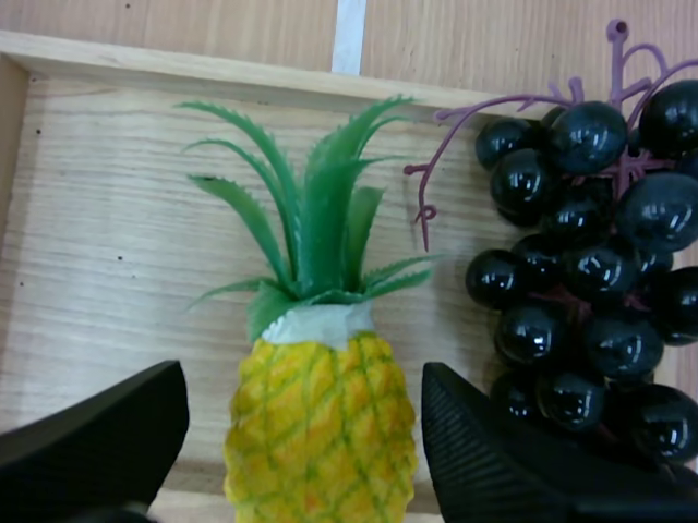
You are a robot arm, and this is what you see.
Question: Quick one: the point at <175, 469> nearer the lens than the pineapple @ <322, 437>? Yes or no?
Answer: no

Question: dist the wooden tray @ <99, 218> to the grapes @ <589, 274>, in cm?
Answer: 17.1 cm

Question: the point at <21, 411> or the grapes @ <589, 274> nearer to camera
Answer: the grapes @ <589, 274>

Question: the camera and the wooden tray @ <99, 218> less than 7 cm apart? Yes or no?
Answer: no

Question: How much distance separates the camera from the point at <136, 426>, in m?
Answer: 0.090 m

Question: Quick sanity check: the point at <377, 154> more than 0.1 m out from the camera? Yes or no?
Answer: yes

